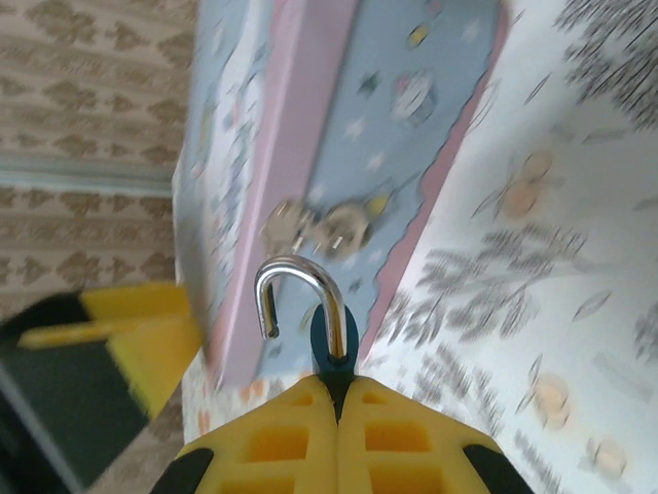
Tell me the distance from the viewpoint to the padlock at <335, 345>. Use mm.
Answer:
Approximately 91 mm.
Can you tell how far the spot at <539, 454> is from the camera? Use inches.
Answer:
Approximately 4.8 in.
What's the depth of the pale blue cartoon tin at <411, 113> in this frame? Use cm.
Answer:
Approximately 13.1 cm.
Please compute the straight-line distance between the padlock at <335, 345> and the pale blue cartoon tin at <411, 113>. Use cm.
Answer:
Approximately 8.1 cm.
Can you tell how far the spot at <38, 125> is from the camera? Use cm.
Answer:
Approximately 63.1 cm.
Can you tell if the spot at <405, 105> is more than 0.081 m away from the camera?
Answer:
Yes.
